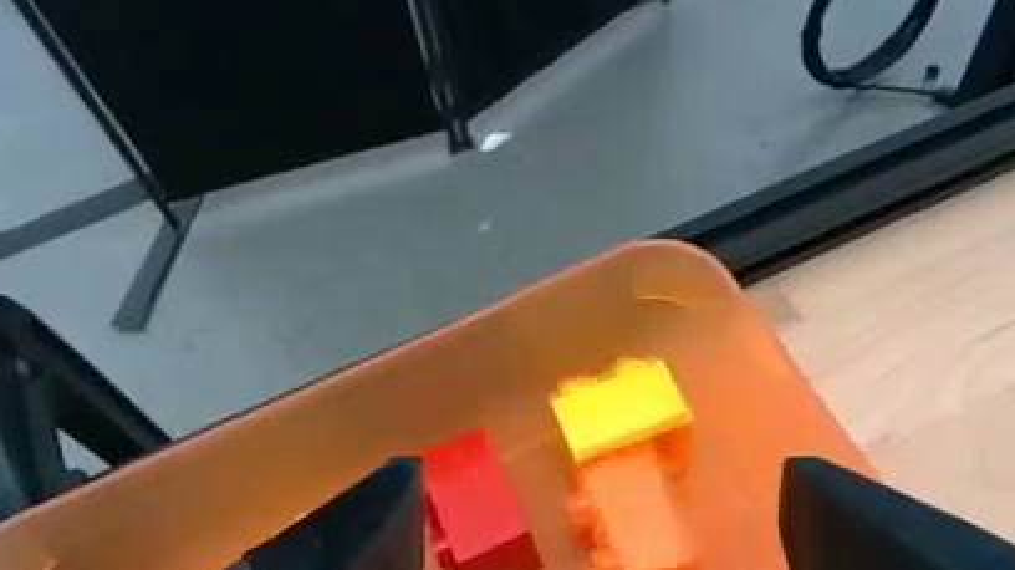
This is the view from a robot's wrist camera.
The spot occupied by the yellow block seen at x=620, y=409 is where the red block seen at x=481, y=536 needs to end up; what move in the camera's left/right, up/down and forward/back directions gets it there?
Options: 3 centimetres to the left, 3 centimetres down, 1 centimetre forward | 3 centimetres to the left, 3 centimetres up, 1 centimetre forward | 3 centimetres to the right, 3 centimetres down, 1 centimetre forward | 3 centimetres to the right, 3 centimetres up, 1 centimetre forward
3 centimetres to the right, 3 centimetres up, 1 centimetre forward
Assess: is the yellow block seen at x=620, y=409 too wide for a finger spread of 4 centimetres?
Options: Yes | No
No
